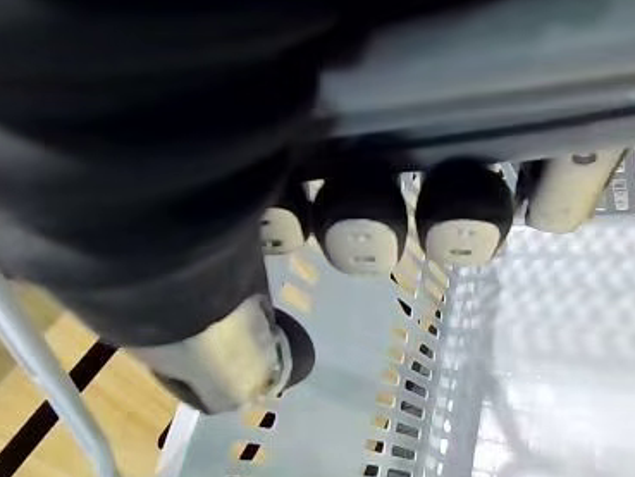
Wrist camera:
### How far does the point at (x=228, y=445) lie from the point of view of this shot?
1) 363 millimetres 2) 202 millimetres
2

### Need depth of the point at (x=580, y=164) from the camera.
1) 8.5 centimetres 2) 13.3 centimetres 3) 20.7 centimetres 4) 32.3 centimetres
1

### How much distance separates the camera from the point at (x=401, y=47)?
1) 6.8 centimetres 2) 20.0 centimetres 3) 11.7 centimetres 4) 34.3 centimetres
1

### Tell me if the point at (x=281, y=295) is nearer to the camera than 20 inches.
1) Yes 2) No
1

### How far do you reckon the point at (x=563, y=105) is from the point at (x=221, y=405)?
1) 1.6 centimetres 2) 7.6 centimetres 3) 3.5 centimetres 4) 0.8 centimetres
2

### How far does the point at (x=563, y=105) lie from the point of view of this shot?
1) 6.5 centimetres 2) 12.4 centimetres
1

